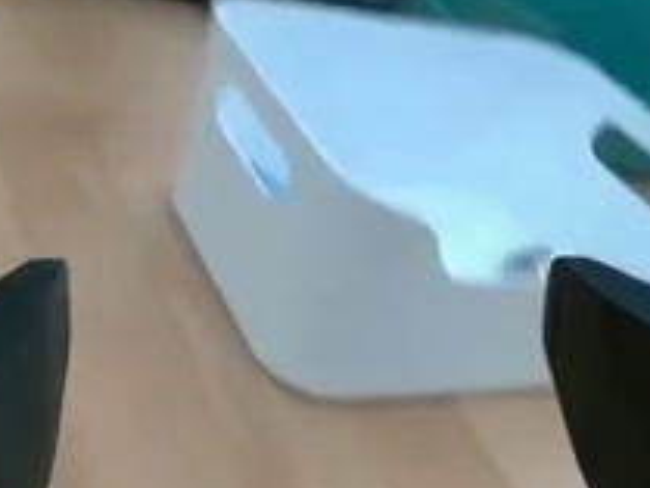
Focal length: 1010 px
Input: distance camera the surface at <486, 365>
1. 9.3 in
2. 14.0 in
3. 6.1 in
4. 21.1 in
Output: 2. 14.0 in
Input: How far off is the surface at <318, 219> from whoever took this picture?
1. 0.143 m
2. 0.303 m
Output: 2. 0.303 m
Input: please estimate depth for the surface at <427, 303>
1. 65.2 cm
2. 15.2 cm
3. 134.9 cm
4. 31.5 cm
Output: 4. 31.5 cm
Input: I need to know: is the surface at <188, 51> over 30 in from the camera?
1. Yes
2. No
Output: 2. No
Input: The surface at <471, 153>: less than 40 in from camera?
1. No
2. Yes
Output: 2. Yes
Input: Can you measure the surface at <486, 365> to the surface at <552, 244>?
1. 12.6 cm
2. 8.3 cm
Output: 1. 12.6 cm
